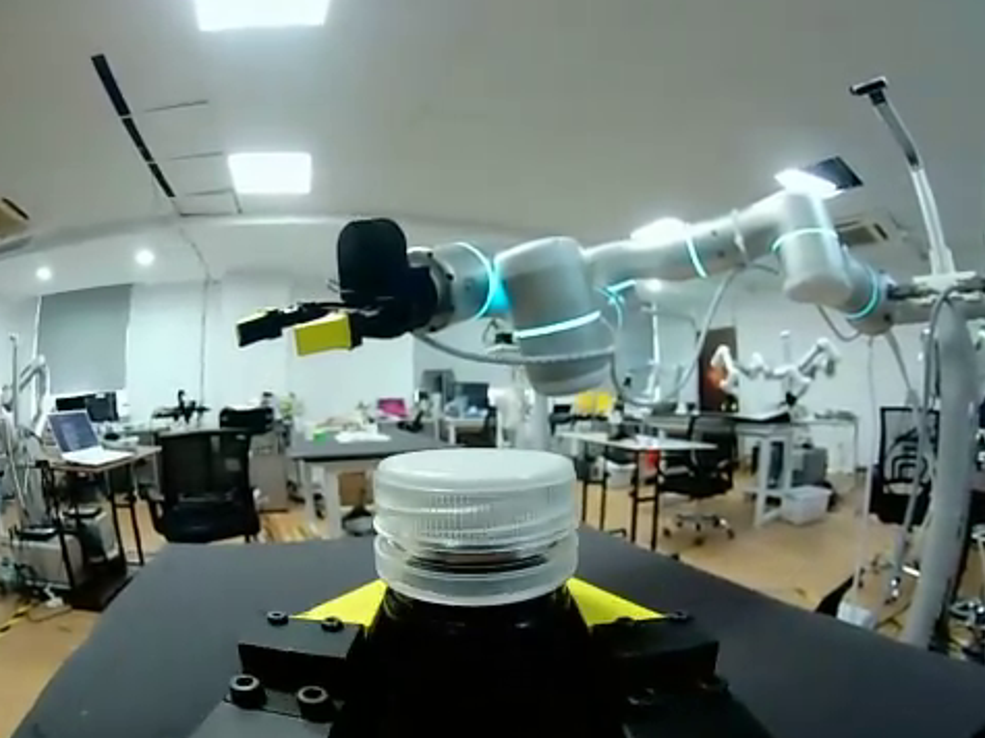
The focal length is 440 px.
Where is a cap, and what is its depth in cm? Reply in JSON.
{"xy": [475, 521], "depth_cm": 8.3}
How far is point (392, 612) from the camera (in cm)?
8.9
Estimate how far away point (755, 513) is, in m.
3.22
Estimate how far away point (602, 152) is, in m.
2.11
